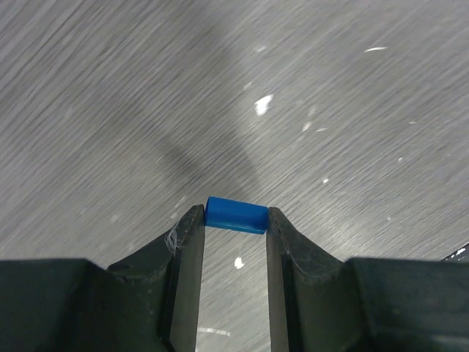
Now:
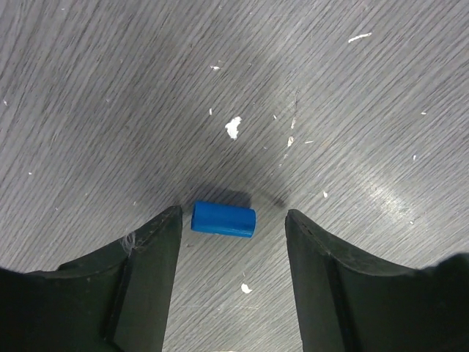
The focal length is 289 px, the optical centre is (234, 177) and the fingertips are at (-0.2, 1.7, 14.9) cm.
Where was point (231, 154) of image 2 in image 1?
[255, 129]
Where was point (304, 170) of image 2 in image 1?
[313, 154]
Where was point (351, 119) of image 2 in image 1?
[358, 116]
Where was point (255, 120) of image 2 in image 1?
[282, 101]
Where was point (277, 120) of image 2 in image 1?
[300, 105]
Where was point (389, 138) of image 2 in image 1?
[383, 139]
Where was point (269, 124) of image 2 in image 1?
[293, 107]
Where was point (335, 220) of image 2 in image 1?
[327, 207]
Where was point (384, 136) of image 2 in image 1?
[380, 136]
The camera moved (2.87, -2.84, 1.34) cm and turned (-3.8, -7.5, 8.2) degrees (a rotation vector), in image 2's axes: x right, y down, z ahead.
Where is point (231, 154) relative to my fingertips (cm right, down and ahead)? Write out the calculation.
In image 1: (255, 129)
Lens distortion: small
With the camera's turn undone = (255, 129) rotated by (3.8, 7.5, -8.2) degrees = (285, 103)
Parallax in x = 285 − 231 = 54 px
Pixels from centre = 285 − 234 = 51 px
Depth = (focal length × move right − pixels from centre × move ahead) ÷ parallax = (289 × 2.87 − 51 × 1.34) ÷ 54 = (829.43 − 68.34) ÷ 54 = 761.09 ÷ 54 = 14.1 cm
Right of the camera = (x − centre x) × depth ÷ focal length = (231 − 234) × 14.1 ÷ 289 = -0.1 cm
Down from the camera = (y − centre y) × depth ÷ focal length = (154 − 177) × 14.1 ÷ 289 = -1.1 cm
Offset = (right, down, depth) − fingertips = (-0.1, -1.1, 14.1) − (-0.2, 1.7, 14.9) = (0.1, -2.8, -0.8) cm
Between the fingers? no
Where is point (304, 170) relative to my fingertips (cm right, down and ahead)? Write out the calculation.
In image 1: (313, 154)
Lens distortion: small
With the camera's turn undone = (313, 154) rotated by (3.8, 7.5, -8.2) degrees = (350, 119)
Parallax in y = 119 − 170 = -51 px
Pixels from centre = 119 − 177 = -58 px
Depth = (focal length × move down − pixels from centre × move ahead) ÷ parallax = (289 × (-2.84) − (-58) × 1.34) ÷ (-51) = (-820.76 − (-77.72)) ÷ (-51) = -743.04 ÷ (-51) = 14.6 cm
Right of the camera = (x − centre x) × depth ÷ focal length = (304 − 234) × 14.6 ÷ 289 = 3.5 cm
Down from the camera = (y − centre y) × depth ÷ focal length = (170 − 177) × 14.6 ÷ 289 = -0.4 cm
Offset = (right, down, depth) − fingertips = (3.5, -0.4, 14.6) − (-0.2, 1.7, 14.9) = (3.7, -2.1, -0.3) cm
Between the fingers? maybe
